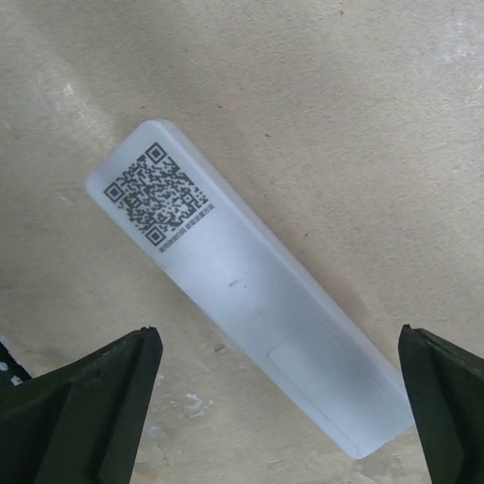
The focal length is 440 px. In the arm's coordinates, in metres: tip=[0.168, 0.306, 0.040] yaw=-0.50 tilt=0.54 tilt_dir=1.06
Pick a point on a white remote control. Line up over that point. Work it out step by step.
White remote control: at (158, 189)
Going straight down, the gripper lands at: (278, 314)
Offset right in the picture: about -0.040 m
Offset up in the picture: about 0.046 m
Picture right, in the arm's axes = (cos(yaw), sin(yaw)) = (cos(-0.50), sin(-0.50)) = (0.878, -0.479)
Picture up, in the arm's axes = (-sin(yaw), cos(yaw)) = (0.479, 0.878)
Move = offset right * picture right + offset up * picture up = -0.040 * (0.878, -0.479) + 0.046 * (0.479, 0.878) = (-0.013, 0.060) m
Target = tip + move = (0.168, 0.306) + (-0.013, 0.060) = (0.155, 0.366) m
Length of the move = sqrt((-0.013)^2 + 0.060^2) = 0.061 m
Lined up before moving (within 0.02 m)? 0.061 >= 0.02, so no
